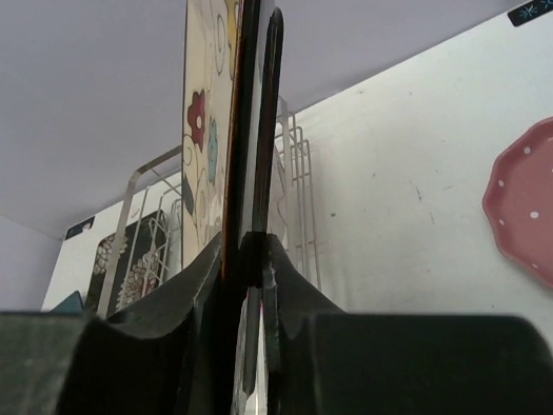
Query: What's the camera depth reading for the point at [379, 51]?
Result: about 24 inches
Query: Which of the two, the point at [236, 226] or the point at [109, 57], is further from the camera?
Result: the point at [109, 57]
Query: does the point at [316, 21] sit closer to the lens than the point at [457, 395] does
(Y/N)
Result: N
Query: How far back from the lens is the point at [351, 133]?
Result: about 24 inches
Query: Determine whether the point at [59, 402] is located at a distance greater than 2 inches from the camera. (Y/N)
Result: N
